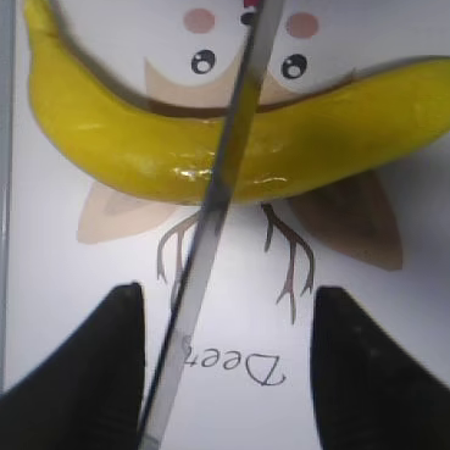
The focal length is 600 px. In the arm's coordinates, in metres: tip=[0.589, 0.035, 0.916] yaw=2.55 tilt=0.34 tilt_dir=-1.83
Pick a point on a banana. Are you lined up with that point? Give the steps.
Banana: pixel (338, 133)
Where the gripper would land: (260, 236)
Gap right in the picture ≈ 0.030 m
Gap up in the picture ≈ 0.044 m
Picture right, in the arm's axes = (cos(yaw), sin(yaw)) = (cos(2.55), sin(2.55)) = (-0.830, 0.558)
Picture up, in the arm's axes = (-sin(yaw), cos(yaw)) = (-0.558, -0.830)
Move = gap right × picture right + gap up × picture up = 0.030 × (-0.830, 0.558) + 0.044 × (-0.558, -0.830) = (-0.049, -0.020) m
Goal = tip + move = (0.589, 0.035) + (-0.049, -0.020) = (0.540, 0.015) m
Length of the move = √((-0.049)² + (-0.020)²) = 0.053 m
Lined up (within 0.02 m)? 0.053 ≥ 0.02, so no
